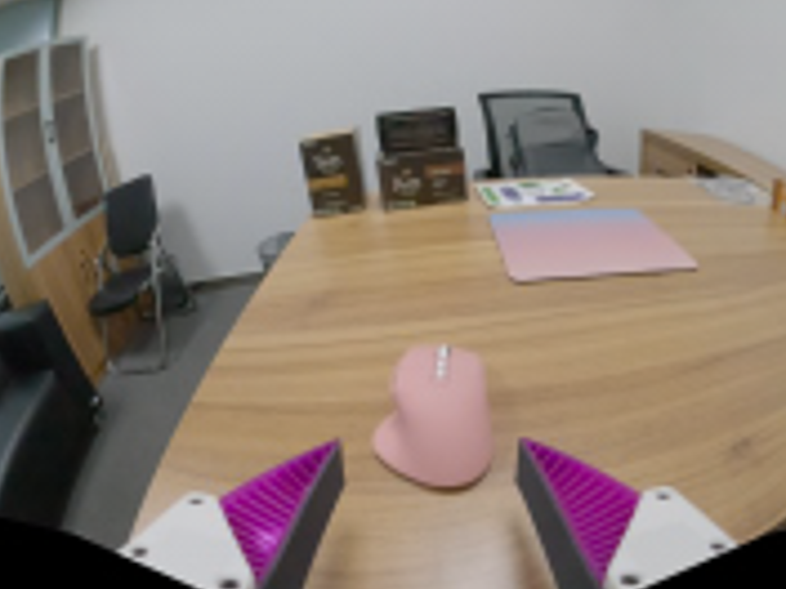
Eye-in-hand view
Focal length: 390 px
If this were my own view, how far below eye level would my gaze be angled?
31°.
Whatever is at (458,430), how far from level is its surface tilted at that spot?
33°.
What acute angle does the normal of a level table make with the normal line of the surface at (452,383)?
11°.
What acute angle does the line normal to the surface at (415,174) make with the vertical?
89°.
